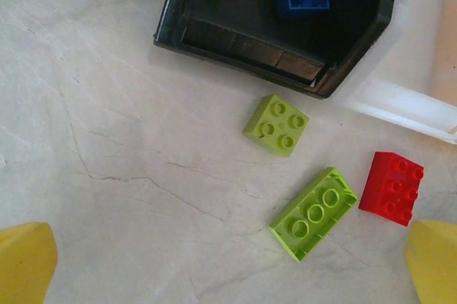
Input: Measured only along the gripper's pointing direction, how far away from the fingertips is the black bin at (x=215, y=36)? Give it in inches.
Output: 5.1 inches from the fingertips.
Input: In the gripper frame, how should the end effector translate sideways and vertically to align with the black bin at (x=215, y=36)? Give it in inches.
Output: Move 0.3 inches to the left and 0.8 inches up.
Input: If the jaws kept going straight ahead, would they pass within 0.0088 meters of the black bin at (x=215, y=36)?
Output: No
